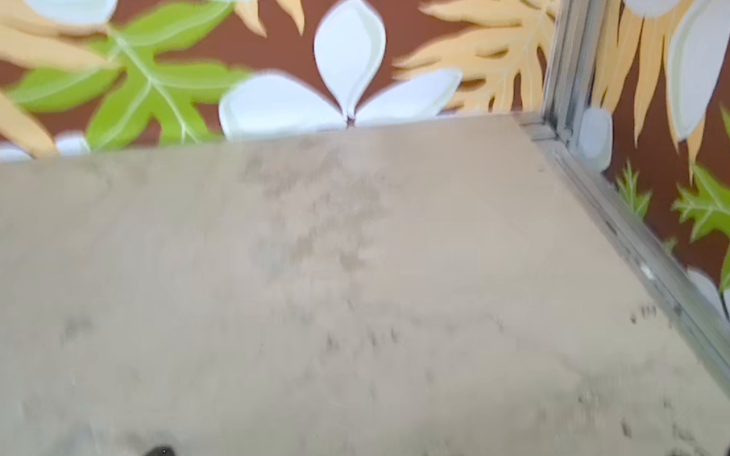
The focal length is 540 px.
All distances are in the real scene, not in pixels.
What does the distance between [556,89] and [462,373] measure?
33.8 cm

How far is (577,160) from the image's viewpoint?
1.596 ft

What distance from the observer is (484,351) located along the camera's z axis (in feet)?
1.029

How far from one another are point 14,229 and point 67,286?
0.076 metres

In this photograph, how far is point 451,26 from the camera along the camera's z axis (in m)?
0.492

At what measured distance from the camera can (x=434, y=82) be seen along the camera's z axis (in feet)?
1.717

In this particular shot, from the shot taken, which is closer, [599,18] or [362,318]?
[362,318]

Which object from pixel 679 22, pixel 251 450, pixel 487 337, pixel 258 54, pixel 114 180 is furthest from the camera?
pixel 258 54

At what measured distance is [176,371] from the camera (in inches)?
12.50

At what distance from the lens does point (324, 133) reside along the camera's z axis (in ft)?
1.625

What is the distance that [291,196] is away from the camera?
1.398 ft

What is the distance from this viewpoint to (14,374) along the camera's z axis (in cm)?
32.3

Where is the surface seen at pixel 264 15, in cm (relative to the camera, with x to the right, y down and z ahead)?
(-8.2, -17.0, 46.4)

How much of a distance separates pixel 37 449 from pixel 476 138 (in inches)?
14.13

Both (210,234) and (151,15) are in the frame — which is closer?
(210,234)

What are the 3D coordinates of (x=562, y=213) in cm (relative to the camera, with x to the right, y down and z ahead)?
(15.2, -1.1, 39.9)

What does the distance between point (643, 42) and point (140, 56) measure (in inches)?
16.69

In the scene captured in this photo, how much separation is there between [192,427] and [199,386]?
2.1 centimetres

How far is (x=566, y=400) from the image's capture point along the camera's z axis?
11.37 inches

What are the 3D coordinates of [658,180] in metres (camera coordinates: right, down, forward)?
(0.254, -0.037, 0.435)

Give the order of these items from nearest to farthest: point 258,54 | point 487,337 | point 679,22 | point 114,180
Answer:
point 487,337 < point 679,22 < point 114,180 < point 258,54

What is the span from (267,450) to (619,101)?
0.401 m

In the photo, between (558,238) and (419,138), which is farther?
(419,138)
